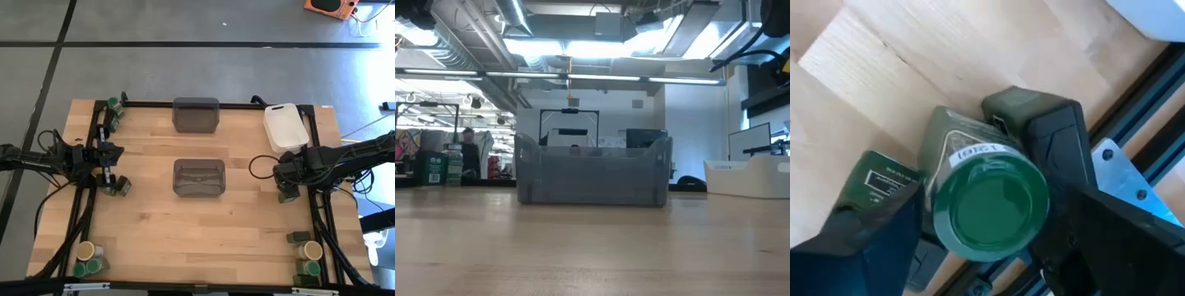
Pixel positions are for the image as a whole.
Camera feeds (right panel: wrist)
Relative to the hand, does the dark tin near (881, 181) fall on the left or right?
left
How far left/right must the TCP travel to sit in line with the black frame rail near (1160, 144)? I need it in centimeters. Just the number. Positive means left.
-14.7
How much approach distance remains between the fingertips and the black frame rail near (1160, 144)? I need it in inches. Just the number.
4.5
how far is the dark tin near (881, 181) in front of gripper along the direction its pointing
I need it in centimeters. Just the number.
4.6
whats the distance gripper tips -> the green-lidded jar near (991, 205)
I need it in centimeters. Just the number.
1.6
